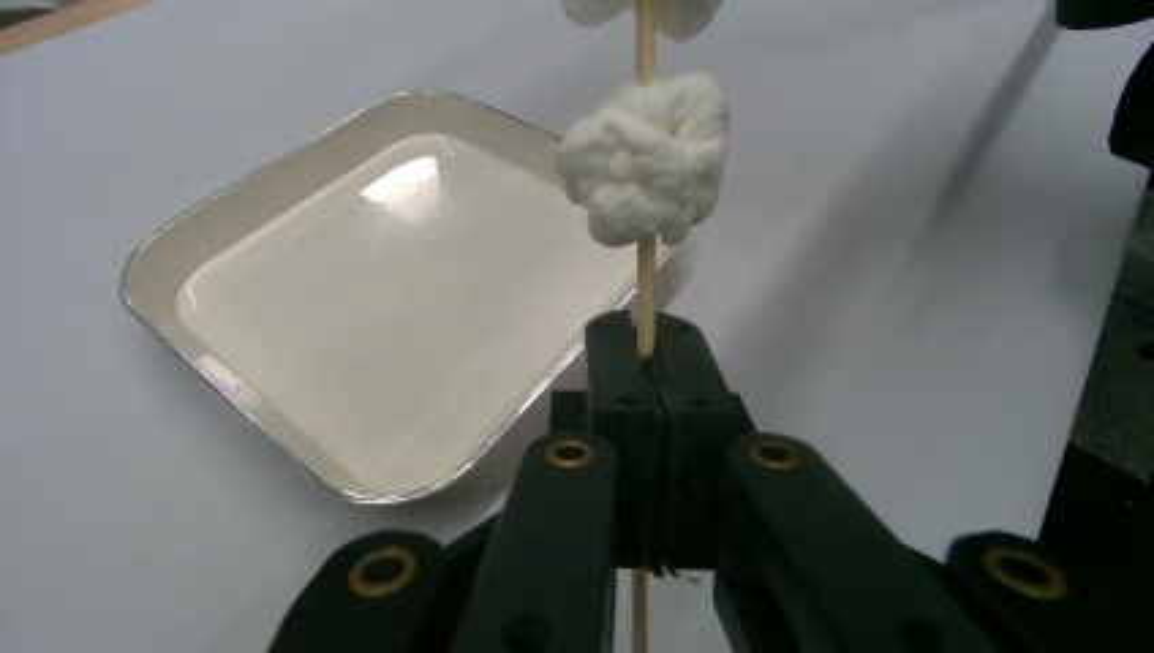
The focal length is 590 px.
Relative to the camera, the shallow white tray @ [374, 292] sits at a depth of 0.207 m.
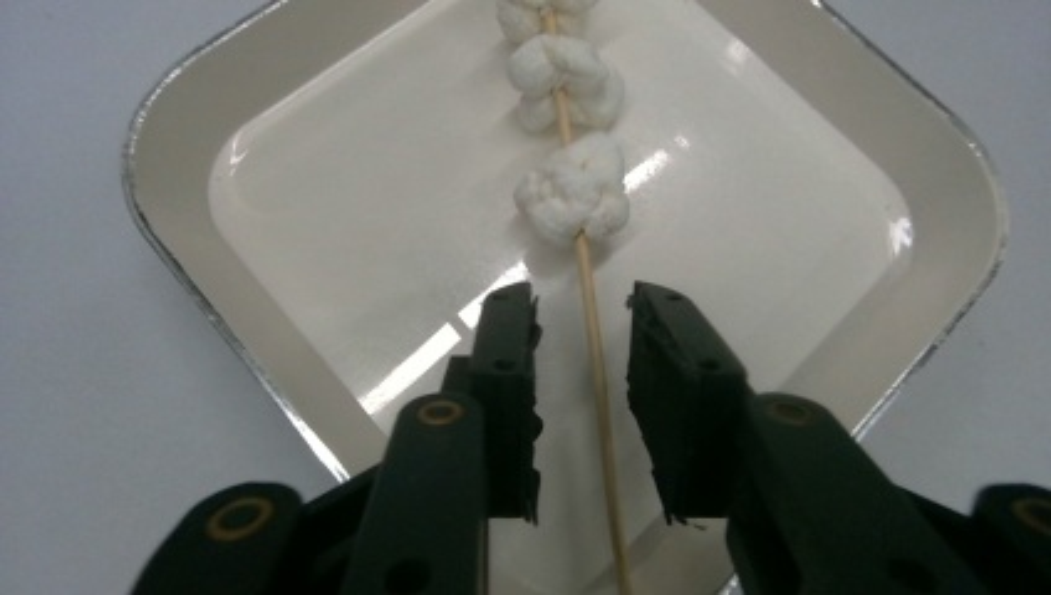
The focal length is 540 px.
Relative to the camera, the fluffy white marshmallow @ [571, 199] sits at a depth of 0.094 m.
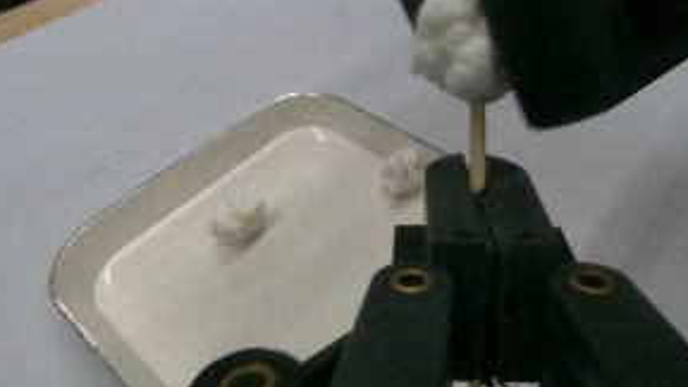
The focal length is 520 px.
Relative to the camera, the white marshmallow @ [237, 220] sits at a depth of 0.217 m.
